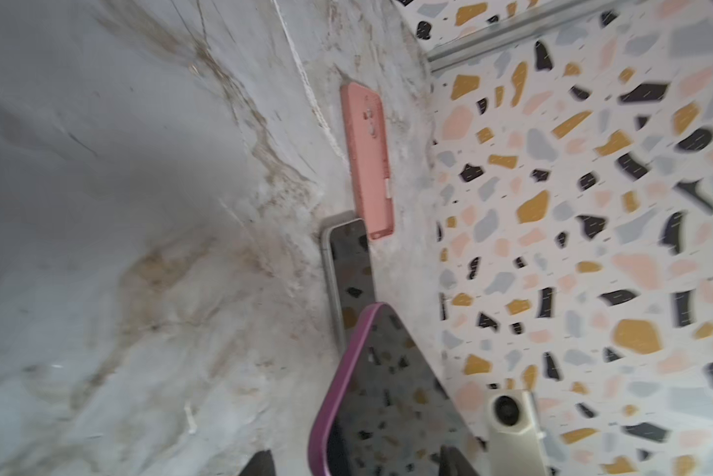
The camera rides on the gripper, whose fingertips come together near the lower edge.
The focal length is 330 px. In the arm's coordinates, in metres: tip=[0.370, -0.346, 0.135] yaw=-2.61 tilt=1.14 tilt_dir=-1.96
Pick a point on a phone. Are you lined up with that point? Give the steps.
Phone: at (387, 421)
Spot straight below the gripper: (125, 417)
Error right in the picture ≈ 0.038 m
Error up in the picture ≈ 0.003 m
Picture right, in the arm's axes = (cos(yaw), sin(yaw)) = (cos(-2.61), sin(-2.61)) = (-0.862, -0.507)
Picture up, in the arm's axes = (-sin(yaw), cos(yaw)) = (0.507, -0.862)
Move = error right · picture right + error up · picture up = 0.038 · (-0.862, -0.507) + 0.003 · (0.507, -0.862) = (-0.031, -0.022) m
Target = tip + move = (0.370, -0.346) + (-0.031, -0.022) = (0.339, -0.368) m
Length of the move = √((-0.031)² + (-0.022)²) = 0.038 m
Lined up (within 0.02 m)? 0.038 ≥ 0.02, so no
